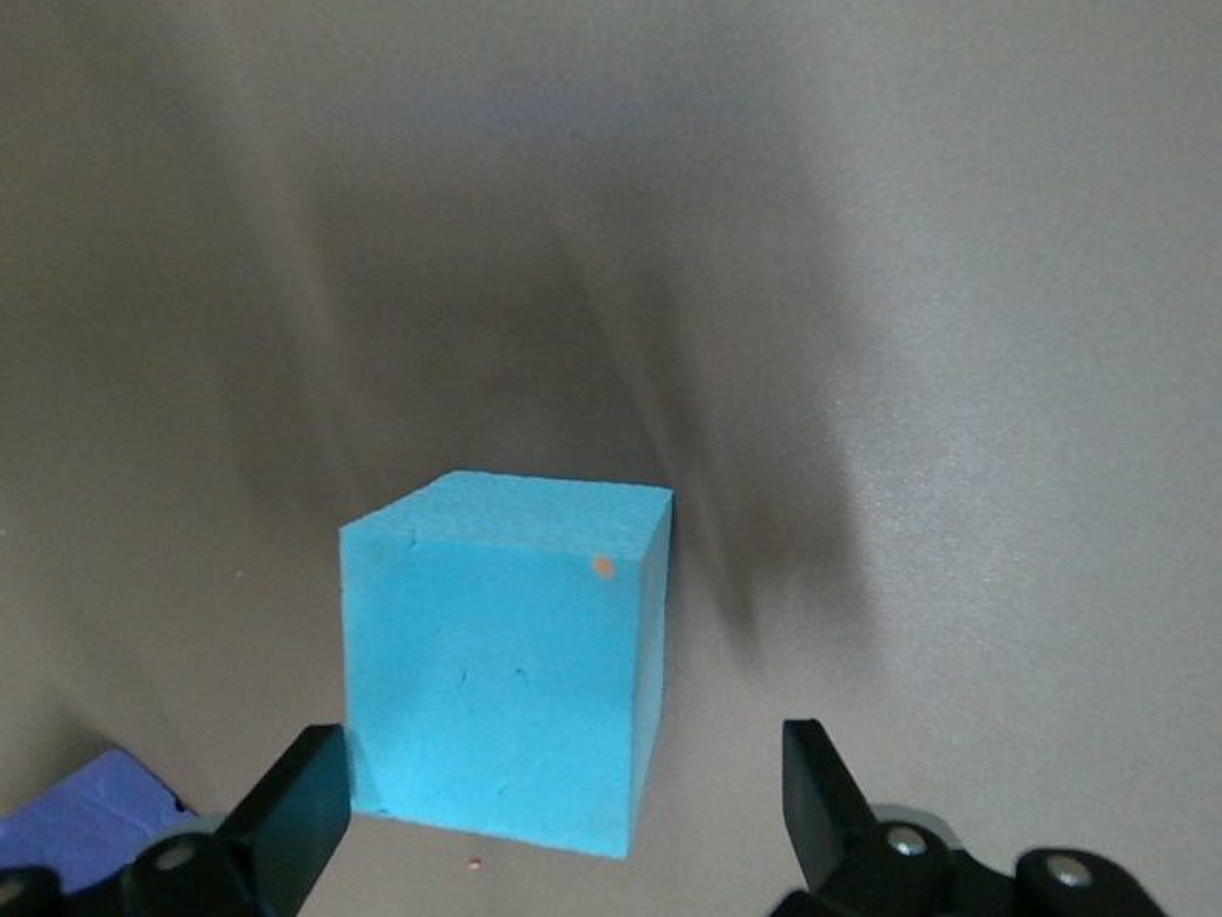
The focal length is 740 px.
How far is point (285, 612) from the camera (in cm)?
20.9
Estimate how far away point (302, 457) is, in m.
0.199
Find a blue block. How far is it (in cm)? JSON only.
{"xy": [506, 597], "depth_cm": 13.1}
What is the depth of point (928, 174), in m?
0.161
